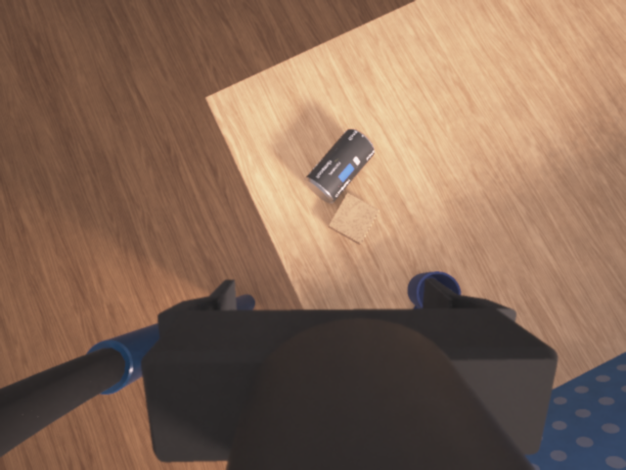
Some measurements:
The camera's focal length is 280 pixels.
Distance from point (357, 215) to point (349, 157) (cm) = 10.1 centimeters
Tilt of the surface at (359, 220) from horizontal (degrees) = 0 degrees
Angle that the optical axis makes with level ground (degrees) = 83 degrees
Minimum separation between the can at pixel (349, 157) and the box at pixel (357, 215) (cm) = 0.7 centimeters
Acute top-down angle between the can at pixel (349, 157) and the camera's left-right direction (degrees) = 50 degrees
